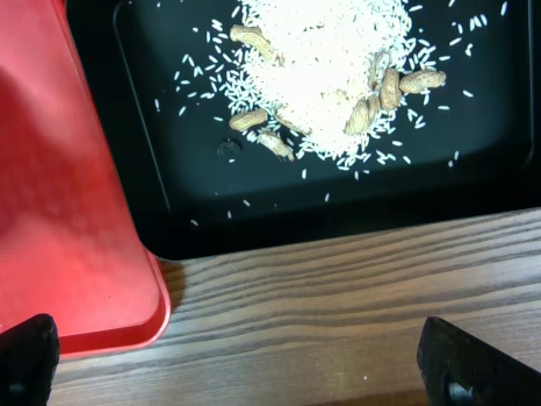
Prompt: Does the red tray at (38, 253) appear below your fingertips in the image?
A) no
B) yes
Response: A

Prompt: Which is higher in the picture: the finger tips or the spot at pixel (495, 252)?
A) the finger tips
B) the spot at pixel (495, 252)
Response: B

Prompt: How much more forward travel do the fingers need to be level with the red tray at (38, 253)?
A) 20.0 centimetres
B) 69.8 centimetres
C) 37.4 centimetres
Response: A

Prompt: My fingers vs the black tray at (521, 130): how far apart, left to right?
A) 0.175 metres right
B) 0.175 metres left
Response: A

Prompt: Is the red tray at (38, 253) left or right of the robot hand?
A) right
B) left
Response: B

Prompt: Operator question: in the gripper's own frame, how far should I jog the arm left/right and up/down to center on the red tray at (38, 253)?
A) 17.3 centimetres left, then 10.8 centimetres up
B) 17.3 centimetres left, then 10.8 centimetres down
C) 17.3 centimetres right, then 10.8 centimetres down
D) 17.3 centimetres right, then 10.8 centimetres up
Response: B

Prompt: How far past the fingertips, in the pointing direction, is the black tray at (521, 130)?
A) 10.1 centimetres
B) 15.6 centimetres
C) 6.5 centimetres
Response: B

